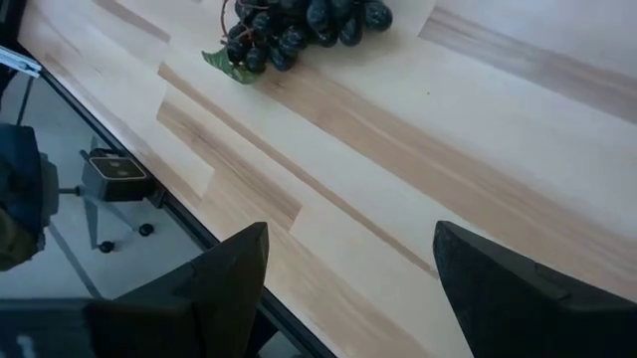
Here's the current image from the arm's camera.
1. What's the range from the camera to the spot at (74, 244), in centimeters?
263.7
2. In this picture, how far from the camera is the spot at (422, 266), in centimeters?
22.1
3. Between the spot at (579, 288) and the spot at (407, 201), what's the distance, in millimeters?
165
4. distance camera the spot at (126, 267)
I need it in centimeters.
228.9
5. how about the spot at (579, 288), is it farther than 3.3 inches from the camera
no
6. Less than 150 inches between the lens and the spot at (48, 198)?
yes
